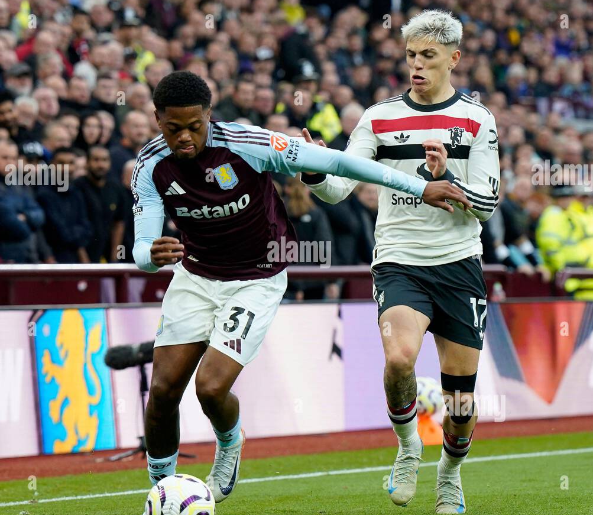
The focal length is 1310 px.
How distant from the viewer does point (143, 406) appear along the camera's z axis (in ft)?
38.0

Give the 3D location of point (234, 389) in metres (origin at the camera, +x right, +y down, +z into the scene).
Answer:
(-0.58, 1.23, 12.17)

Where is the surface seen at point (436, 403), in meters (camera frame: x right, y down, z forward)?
(1.32, 1.38, 12.33)

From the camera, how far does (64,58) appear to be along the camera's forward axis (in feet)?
48.4

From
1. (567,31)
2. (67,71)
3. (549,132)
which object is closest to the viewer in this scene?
(67,71)

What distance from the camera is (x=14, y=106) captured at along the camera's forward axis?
1271 cm

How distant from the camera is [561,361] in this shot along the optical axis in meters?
14.7

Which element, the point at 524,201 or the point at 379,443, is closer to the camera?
the point at 379,443

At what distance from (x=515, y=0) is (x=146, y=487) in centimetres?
1844

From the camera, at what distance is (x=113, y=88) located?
546 inches

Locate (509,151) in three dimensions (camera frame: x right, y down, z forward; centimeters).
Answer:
(316, -157, 1937)

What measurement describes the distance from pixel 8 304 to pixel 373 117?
16.1ft

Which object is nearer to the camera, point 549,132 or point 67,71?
point 67,71

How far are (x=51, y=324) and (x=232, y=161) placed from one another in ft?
14.9

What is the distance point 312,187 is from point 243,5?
11.4 meters

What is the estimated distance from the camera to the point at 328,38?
1962 centimetres

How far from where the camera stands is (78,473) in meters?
10.5

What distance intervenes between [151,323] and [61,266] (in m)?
1.08

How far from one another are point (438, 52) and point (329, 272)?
583 cm

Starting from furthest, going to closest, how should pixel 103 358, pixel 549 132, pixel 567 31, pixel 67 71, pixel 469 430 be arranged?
pixel 567 31 > pixel 549 132 > pixel 67 71 > pixel 103 358 > pixel 469 430

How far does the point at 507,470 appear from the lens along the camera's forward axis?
10.3 m

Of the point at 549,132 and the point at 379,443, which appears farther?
the point at 549,132

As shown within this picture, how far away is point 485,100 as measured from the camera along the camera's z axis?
68.0 feet
